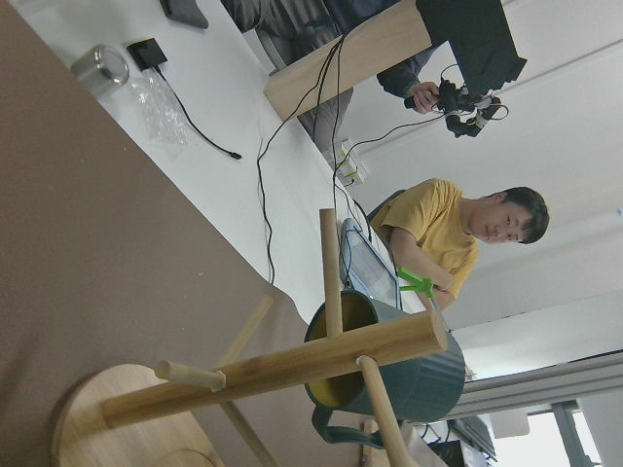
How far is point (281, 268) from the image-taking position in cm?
90.0

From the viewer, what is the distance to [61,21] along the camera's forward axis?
61.5cm

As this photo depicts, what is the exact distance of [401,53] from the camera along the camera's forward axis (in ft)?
3.308

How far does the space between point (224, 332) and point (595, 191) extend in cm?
277.2

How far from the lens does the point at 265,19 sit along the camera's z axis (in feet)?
4.274

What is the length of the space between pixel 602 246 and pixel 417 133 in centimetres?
118.6

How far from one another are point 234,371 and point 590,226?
8.973 feet

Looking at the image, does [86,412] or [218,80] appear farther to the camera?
[218,80]

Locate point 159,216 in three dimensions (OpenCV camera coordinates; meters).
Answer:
(-0.172, -0.022, 0.509)

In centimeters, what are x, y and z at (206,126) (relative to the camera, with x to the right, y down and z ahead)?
(-19.4, -20.2, 83.8)

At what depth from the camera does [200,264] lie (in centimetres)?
54.1

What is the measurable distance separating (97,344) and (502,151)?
2.597 meters

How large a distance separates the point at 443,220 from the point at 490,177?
4.088 ft

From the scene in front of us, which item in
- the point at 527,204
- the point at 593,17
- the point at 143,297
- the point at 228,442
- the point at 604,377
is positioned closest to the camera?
the point at 143,297

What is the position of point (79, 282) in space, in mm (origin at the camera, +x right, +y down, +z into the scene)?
(-204, 41, 397)

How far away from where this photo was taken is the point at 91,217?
0.430 m

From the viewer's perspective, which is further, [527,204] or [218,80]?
[527,204]

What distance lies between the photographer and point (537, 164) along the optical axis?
2598 mm

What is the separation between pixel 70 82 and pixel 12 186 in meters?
0.147

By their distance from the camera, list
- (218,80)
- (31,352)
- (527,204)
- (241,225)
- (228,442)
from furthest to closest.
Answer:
(527,204)
(218,80)
(241,225)
(228,442)
(31,352)

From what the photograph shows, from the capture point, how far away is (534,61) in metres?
2.256

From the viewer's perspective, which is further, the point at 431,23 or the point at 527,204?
the point at 527,204

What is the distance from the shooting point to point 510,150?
2.569 metres
